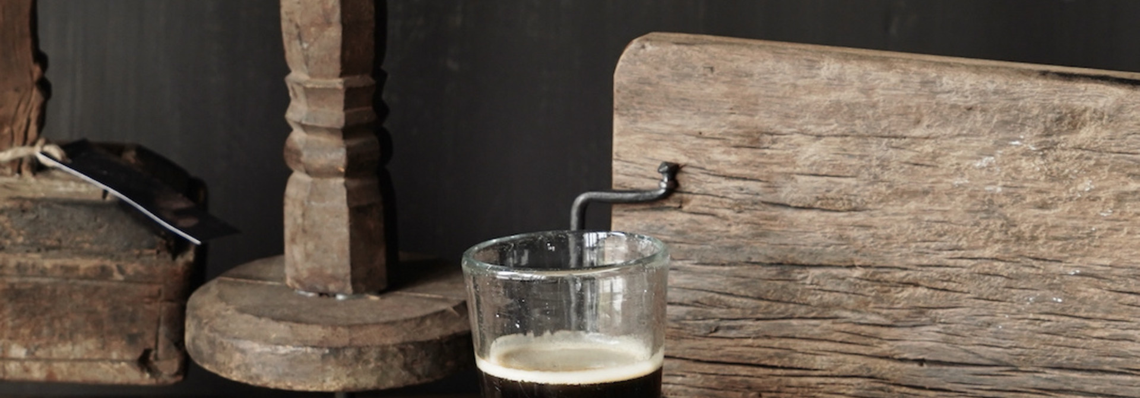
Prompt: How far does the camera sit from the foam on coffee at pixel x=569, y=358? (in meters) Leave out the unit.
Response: 0.74

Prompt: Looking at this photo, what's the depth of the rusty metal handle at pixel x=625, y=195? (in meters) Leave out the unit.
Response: 0.82

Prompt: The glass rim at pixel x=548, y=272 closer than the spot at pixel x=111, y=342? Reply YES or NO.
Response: YES

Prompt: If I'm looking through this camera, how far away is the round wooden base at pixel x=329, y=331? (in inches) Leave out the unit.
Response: 32

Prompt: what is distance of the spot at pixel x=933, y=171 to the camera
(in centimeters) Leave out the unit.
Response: 79

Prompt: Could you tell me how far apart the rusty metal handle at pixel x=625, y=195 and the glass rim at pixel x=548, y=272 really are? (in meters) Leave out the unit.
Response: 0.10

